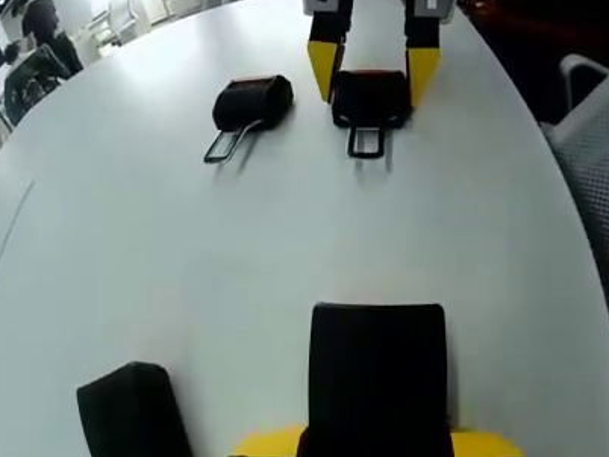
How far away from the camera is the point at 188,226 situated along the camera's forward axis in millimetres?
186

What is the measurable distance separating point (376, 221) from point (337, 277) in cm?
3.7

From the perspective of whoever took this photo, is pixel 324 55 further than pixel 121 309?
Yes

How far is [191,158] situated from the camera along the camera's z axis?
0.220 metres

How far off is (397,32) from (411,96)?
0.493 feet

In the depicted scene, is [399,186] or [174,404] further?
[399,186]

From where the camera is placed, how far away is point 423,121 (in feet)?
0.654

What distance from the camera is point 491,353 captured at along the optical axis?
0.115 metres

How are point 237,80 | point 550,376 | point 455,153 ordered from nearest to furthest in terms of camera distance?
point 550,376
point 455,153
point 237,80

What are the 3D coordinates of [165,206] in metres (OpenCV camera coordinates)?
(-0.093, -0.017, 0.200)

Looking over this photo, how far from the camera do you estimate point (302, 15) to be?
0.353 meters

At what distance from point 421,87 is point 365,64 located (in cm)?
7.9

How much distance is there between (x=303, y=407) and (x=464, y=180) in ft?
0.485

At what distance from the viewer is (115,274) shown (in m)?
0.180

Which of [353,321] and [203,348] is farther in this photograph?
[203,348]

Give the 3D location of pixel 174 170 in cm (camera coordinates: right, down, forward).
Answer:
(-9.5, -4.4, 21.8)

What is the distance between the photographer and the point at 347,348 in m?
0.100

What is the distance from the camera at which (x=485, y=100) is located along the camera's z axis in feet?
0.678

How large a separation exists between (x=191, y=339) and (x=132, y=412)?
0.162 ft

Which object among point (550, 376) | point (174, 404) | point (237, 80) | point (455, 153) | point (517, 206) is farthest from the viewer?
point (237, 80)

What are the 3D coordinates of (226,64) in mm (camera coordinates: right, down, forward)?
(-89, -172, 300)

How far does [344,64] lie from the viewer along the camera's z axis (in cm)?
25.7
